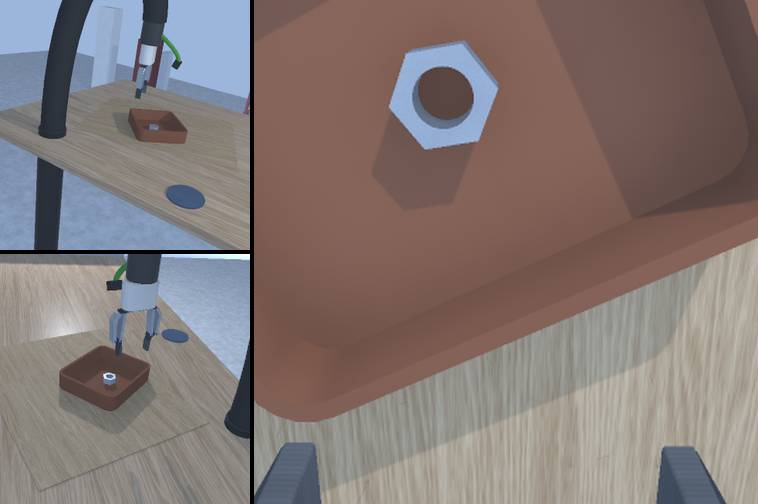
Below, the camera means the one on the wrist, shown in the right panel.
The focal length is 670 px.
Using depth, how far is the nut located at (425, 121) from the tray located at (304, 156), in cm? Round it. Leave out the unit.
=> 5
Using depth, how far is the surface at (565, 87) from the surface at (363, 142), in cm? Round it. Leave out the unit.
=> 8
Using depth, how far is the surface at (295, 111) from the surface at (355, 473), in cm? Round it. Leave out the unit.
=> 16
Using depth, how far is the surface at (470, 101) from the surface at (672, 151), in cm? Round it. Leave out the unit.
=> 8
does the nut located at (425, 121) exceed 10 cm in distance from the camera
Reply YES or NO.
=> YES.
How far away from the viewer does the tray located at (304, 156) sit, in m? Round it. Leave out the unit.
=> 0.25
